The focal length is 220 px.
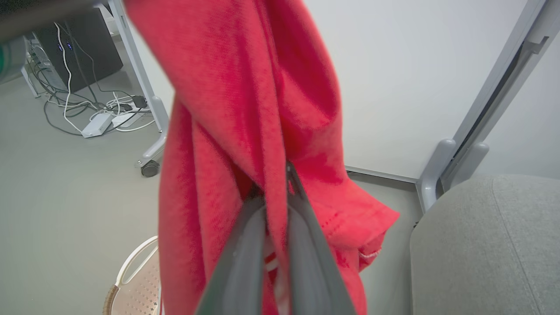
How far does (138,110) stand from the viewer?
1158 mm

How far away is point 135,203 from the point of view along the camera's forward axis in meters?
0.705

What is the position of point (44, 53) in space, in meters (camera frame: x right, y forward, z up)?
(-1.360, 1.159, 0.594)

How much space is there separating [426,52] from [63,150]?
4.584 ft

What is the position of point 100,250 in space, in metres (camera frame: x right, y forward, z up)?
(-0.501, 0.581, -0.268)

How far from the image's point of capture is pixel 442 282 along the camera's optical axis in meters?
0.303

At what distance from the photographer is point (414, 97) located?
0.513m

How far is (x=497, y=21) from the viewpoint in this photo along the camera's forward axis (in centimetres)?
37.7

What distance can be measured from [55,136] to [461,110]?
5.389ft

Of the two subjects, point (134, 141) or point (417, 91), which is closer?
point (417, 91)

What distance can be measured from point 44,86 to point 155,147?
4.278 feet

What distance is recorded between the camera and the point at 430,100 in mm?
506

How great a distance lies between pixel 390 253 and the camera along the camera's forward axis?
56.2cm

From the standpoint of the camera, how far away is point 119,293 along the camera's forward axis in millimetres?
370

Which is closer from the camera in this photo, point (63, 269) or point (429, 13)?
point (429, 13)

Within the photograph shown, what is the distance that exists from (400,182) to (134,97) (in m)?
1.401

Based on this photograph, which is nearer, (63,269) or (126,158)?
(63,269)

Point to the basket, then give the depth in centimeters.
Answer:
[137, 286], 40.9 centimeters
